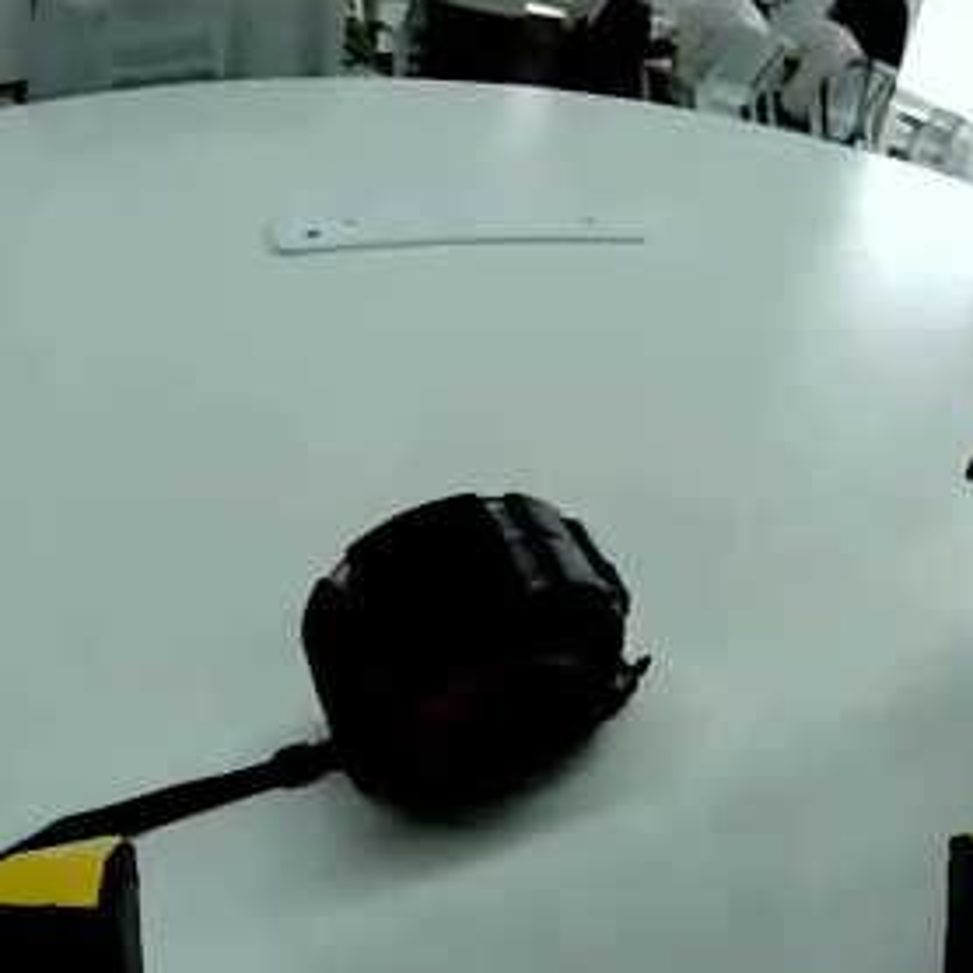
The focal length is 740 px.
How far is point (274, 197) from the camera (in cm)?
50.6
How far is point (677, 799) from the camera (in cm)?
22.1
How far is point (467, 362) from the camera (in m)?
0.384
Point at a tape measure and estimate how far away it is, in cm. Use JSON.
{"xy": [467, 645], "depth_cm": 17.3}
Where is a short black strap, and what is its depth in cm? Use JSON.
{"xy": [197, 792], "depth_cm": 18.3}
